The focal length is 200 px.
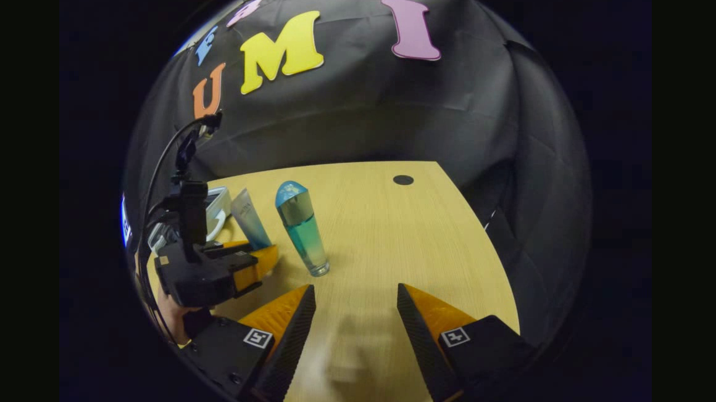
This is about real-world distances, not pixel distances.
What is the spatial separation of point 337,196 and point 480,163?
523 millimetres

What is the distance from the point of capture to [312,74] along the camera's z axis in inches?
19.49

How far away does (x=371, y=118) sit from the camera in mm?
576

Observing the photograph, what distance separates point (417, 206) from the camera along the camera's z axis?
39.8cm

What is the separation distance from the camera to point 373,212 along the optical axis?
395 mm

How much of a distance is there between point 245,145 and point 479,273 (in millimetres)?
819

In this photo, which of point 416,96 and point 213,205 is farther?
point 416,96

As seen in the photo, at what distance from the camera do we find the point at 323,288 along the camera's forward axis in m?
0.25

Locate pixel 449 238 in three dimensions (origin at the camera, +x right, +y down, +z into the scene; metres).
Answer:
(0.153, 0.067, 0.310)

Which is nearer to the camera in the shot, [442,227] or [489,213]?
[442,227]

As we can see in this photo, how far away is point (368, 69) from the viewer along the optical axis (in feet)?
1.56

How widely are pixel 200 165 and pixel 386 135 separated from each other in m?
0.84

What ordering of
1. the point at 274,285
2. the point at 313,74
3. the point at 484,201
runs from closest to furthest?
the point at 274,285 < the point at 313,74 < the point at 484,201

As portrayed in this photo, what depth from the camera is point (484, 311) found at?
18.2cm

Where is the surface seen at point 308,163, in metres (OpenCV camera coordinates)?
(-0.170, -0.153, 0.692)

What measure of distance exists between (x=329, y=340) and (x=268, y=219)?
30.9cm

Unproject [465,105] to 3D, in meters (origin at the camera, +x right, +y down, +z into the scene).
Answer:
(0.334, -0.351, 0.504)

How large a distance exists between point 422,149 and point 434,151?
0.04 m

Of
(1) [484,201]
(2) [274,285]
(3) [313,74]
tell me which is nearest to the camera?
(2) [274,285]

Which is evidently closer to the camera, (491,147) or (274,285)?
(274,285)

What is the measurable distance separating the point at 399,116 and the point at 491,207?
1.840 ft

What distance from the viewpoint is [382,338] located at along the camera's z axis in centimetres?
17.5

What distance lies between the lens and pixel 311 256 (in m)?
0.22
